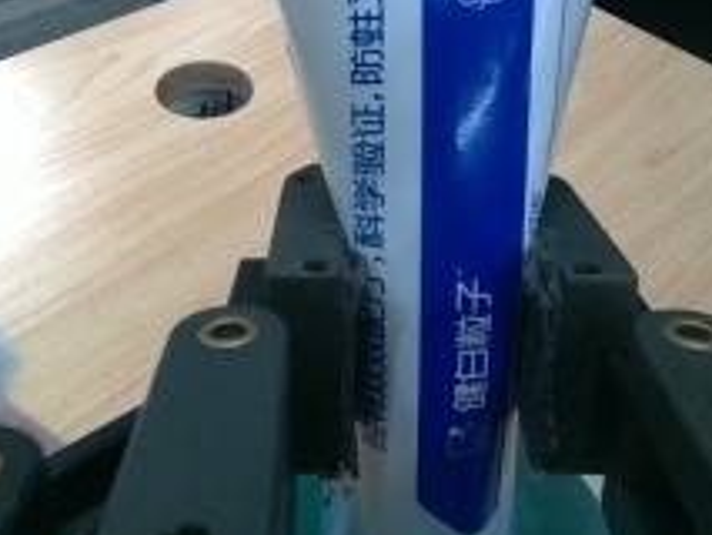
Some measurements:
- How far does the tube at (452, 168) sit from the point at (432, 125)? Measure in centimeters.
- 0.5 centimeters.
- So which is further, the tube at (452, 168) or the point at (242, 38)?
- The point at (242, 38).
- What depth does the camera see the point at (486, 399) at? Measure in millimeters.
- 91 millimeters.
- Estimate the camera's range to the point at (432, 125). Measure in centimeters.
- 7.9 centimeters.
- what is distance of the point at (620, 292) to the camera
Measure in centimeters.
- 7.9 centimeters.
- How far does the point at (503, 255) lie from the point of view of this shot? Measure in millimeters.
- 86 millimeters.
